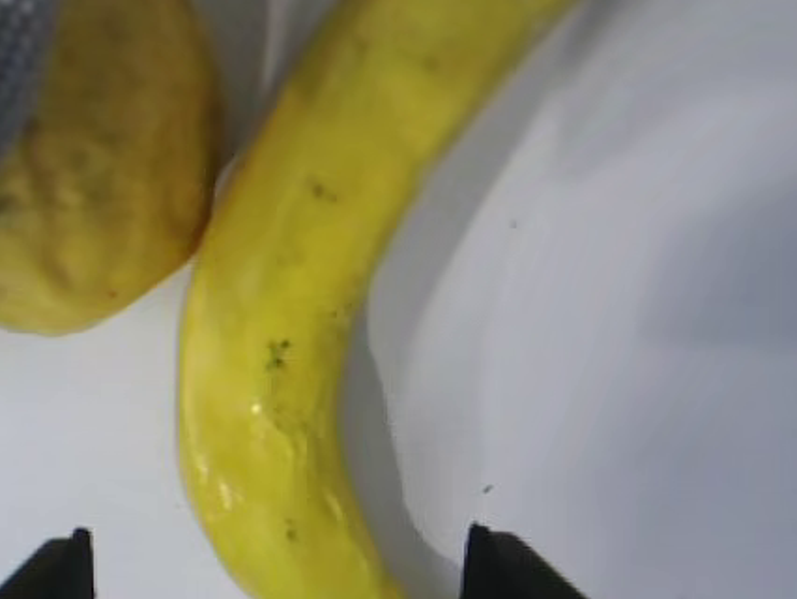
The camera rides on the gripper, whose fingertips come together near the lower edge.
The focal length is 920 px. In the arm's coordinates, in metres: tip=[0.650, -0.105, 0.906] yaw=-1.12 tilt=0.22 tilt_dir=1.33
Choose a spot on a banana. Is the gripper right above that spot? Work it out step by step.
Banana: pixel (399, 64)
Where the gripper would land: (313, 461)
Offset right in the picture ≈ 0.013 m
Offset up in the picture ≈ 0.069 m
Picture right, in the arm's axes = (cos(yaw), sin(yaw)) = (cos(-1.12), sin(-1.12)) = (0.436, -0.900)
Picture up, in the arm's axes = (-sin(yaw), cos(yaw)) = (0.900, 0.436)
Move = offset right × picture right + offset up × picture up = 0.013 × (0.436, -0.900) + 0.069 × (0.900, 0.436) = (0.068, 0.018) m
New position = tip + move = (0.650, -0.105) + (0.068, 0.018) = (0.718, -0.087) m
Distance to move = √(0.068² + 0.018²) = 0.070 m
Lined up (within 0.02 m)? 0.070 ≥ 0.02, so no
